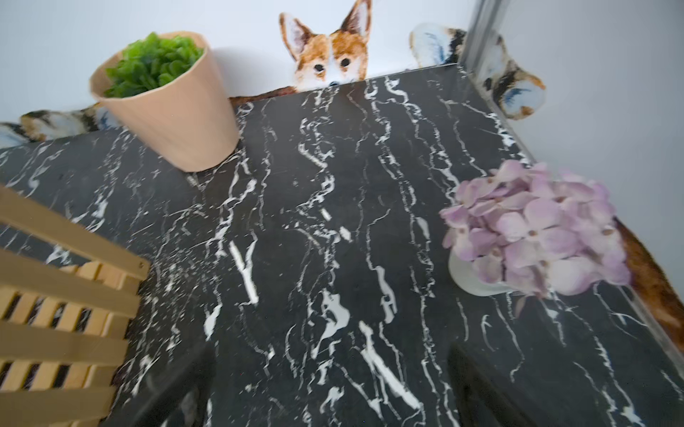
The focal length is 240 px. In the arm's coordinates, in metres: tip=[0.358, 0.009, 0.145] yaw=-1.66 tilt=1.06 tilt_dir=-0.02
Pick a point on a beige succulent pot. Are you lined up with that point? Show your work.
Beige succulent pot: pixel (181, 117)
Going straight down, the gripper lands at: (352, 371)
Offset right in the picture ≈ -0.183 m
Offset up in the picture ≈ 0.230 m
Picture right, in the arm's axes = (cos(yaw), sin(yaw)) = (cos(-1.66), sin(-1.66)) = (-0.089, -0.996)
Picture up, in the arm's axes = (-sin(yaw), cos(yaw)) = (0.996, -0.089)
Move = offset right × picture right + offset up × picture up = -0.183 × (-0.089, -0.996) + 0.230 × (0.996, -0.089) = (0.245, 0.162) m
Goal = tip + move = (0.358, 0.009) + (0.245, 0.162) = (0.603, 0.171) m
Distance to move = √(0.245² + 0.162²) = 0.294 m
Lined up (within 0.02 m)? 0.294 ≥ 0.02, so no
